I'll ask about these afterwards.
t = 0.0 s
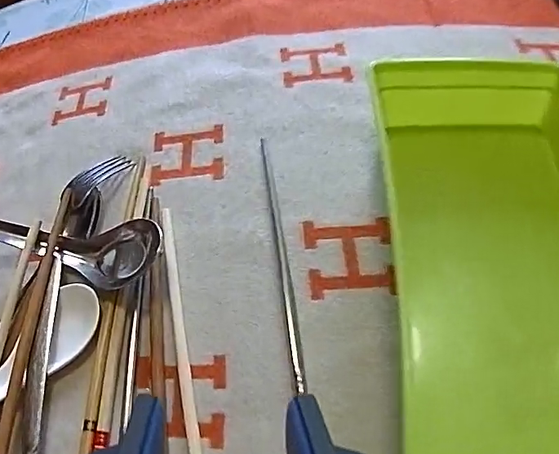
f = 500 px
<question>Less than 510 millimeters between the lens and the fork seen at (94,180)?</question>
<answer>Yes</answer>
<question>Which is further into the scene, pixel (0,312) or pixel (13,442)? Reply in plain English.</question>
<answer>Comparing pixel (13,442) and pixel (0,312), the more distant object is pixel (0,312).</answer>
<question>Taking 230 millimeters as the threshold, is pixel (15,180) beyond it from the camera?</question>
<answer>Yes</answer>
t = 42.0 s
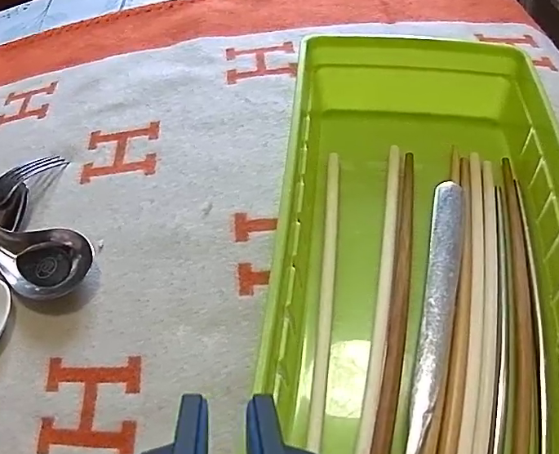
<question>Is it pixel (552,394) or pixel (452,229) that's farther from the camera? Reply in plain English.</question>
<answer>In terms of distance to the camera, between pixel (552,394) and pixel (452,229) the larger belongs to pixel (452,229).</answer>
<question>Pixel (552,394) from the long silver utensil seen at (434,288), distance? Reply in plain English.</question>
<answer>Pixel (552,394) and the long silver utensil seen at (434,288) are 65 millimeters apart.</answer>
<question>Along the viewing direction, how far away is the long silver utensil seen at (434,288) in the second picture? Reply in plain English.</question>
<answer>The long silver utensil seen at (434,288) in the second picture sits 193 millimeters from the camera.</answer>
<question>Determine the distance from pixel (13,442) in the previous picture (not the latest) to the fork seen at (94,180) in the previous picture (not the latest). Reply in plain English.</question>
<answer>Going straight from pixel (13,442) in the previous picture (not the latest) to the fork seen at (94,180) in the previous picture (not the latest) covers 159 millimeters.</answer>
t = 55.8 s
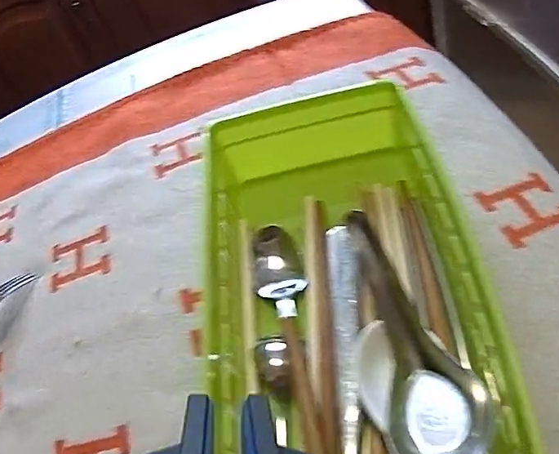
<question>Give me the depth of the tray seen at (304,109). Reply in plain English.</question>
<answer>Along the camera's viewing axis, the tray seen at (304,109) is 291 millimeters out.</answer>
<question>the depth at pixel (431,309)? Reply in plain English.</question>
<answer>The picture puts pixel (431,309) at a depth of 223 millimeters.</answer>
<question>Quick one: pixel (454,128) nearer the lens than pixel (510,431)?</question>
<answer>No</answer>
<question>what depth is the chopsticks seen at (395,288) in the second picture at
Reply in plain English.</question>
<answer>Relative to the camera, the chopsticks seen at (395,288) in the second picture sits at a depth of 198 millimeters.</answer>
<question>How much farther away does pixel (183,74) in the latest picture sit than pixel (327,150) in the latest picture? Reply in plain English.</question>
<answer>Pixel (183,74) in the latest picture is farther from the camera than pixel (327,150) in the latest picture by 133 millimeters.</answer>
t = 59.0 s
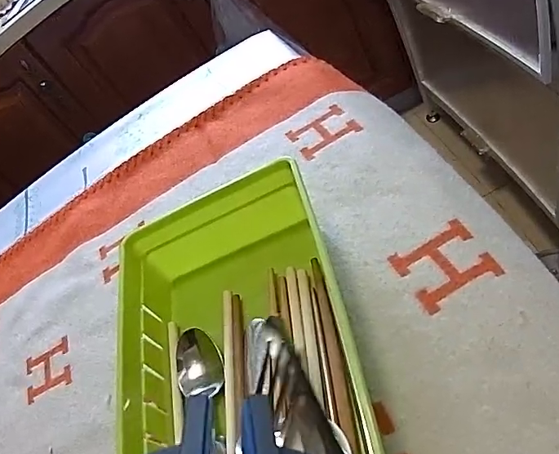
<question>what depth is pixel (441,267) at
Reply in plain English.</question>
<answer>The distance between the lens and pixel (441,267) is 251 millimeters.</answer>
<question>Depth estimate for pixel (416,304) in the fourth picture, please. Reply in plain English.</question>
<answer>In camera coordinates, pixel (416,304) in the fourth picture has a depth of 244 millimeters.</answer>
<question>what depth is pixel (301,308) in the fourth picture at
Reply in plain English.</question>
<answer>Relative to the camera, pixel (301,308) in the fourth picture sits at a depth of 263 millimeters.</answer>
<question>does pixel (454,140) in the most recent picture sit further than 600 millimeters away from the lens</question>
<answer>Yes</answer>
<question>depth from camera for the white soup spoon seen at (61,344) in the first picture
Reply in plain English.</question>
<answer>The picture puts the white soup spoon seen at (61,344) in the first picture at a depth of 239 millimeters.</answer>
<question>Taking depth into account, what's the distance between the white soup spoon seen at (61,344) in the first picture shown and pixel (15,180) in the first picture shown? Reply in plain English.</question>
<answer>Pixel (15,180) in the first picture shown lies at a distance from the white soup spoon seen at (61,344) in the first picture shown of about 147 millimeters.</answer>
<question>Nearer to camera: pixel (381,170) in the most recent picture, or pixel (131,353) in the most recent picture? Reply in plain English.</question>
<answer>Checking pixel (381,170) in the most recent picture against pixel (131,353) in the most recent picture, the one with less depth is pixel (131,353) in the most recent picture.</answer>
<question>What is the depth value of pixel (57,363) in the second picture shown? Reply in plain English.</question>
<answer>Pixel (57,363) in the second picture shown sits 201 millimeters from the camera.</answer>
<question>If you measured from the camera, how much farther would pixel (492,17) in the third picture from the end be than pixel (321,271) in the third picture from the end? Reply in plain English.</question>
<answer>The extra depth of pixel (492,17) in the third picture from the end over pixel (321,271) in the third picture from the end is 118 millimeters.</answer>
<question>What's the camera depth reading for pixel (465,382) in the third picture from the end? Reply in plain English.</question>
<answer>The camera depth at pixel (465,382) in the third picture from the end is 171 millimeters.</answer>
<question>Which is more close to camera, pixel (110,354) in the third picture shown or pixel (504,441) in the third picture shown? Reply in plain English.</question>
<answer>Looking at pixel (110,354) in the third picture shown and pixel (504,441) in the third picture shown, the camera sits closer to pixel (504,441) in the third picture shown.</answer>
